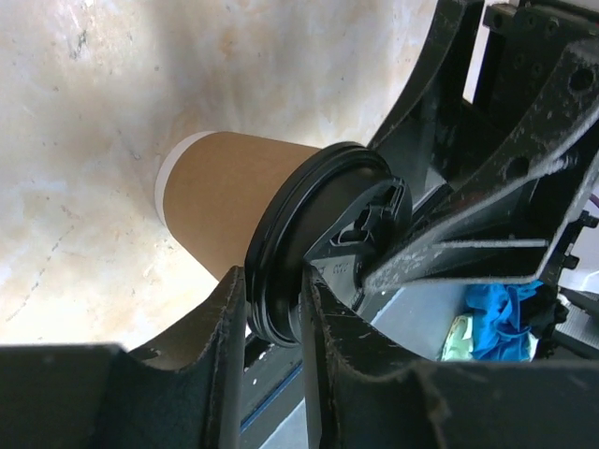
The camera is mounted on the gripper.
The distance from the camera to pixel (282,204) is 5 inches.
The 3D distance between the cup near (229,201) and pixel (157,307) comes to 4 inches.
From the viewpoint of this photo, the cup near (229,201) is 6 inches away.
